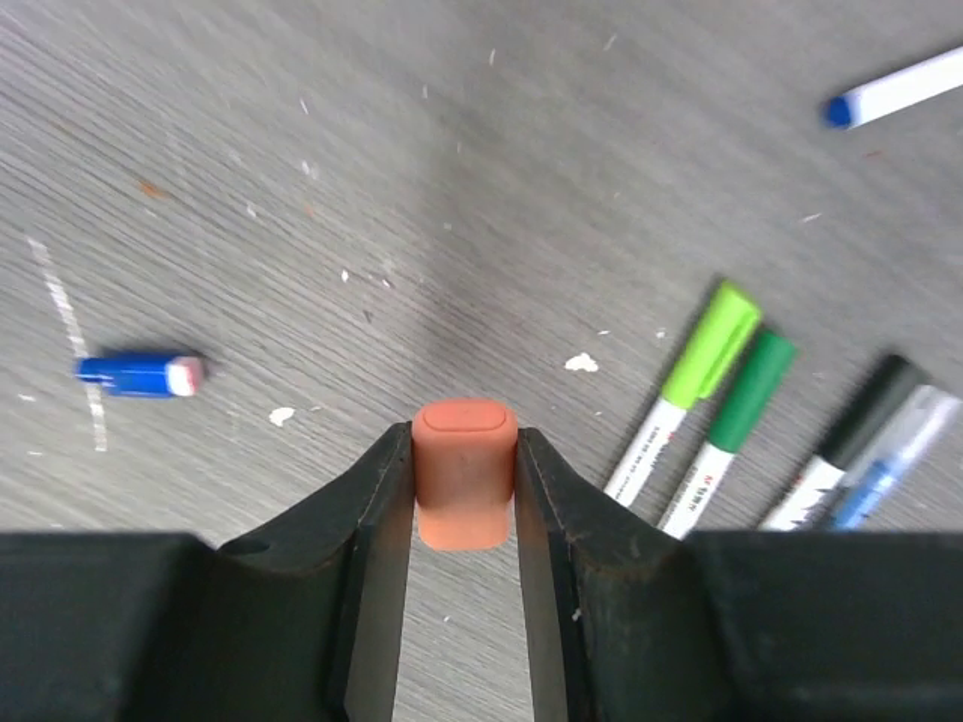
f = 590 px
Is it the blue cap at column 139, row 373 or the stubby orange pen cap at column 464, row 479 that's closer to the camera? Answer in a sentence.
Pretty sure it's the stubby orange pen cap.

